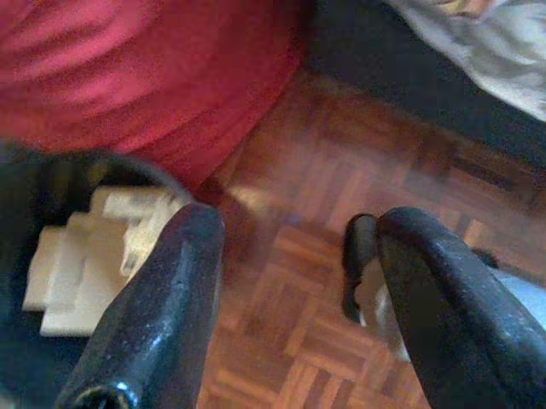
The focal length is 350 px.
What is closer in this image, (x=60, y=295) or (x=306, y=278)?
(x=60, y=295)

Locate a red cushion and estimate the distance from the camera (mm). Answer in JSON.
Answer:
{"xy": [146, 77], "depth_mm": 270}

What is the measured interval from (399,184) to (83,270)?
53.8cm

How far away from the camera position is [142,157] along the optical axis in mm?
363

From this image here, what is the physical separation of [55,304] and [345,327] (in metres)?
0.47

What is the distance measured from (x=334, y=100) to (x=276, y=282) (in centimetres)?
35.5

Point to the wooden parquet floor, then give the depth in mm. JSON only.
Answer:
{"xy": [316, 281], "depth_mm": 636}

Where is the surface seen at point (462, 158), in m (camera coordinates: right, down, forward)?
(0.362, -0.085, 0.646)

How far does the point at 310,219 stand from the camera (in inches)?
25.05

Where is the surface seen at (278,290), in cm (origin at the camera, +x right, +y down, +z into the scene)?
(1.1, 16.1, 63.3)

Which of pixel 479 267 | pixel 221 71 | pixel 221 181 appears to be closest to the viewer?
pixel 479 267

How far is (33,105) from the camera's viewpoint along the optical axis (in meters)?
0.23

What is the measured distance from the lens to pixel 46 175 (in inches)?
15.22

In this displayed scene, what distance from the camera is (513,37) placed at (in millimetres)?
358

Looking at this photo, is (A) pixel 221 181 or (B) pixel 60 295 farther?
(A) pixel 221 181

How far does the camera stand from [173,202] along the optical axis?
17.50 inches

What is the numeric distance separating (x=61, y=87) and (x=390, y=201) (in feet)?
1.83

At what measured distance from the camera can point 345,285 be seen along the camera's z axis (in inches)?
25.09

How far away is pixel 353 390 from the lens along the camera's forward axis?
0.63 meters
